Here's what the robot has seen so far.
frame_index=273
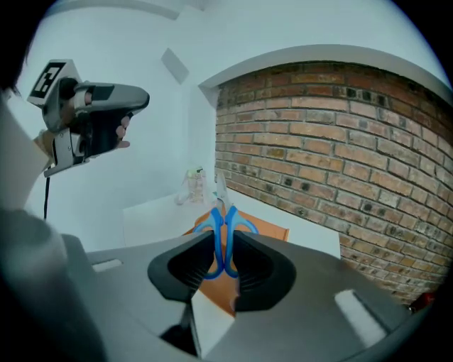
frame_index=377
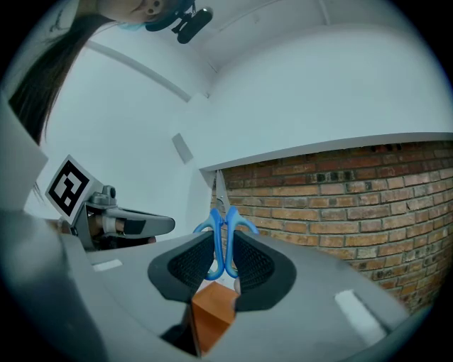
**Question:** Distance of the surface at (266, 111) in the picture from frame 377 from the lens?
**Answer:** 20.6 inches.

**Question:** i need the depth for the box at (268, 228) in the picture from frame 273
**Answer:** 11.2 inches.

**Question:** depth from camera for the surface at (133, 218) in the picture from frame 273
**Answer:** 13.9 inches.

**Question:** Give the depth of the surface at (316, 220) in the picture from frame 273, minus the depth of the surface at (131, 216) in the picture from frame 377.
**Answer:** 11.1 inches.

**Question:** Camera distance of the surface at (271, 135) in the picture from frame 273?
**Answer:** 18.1 inches.

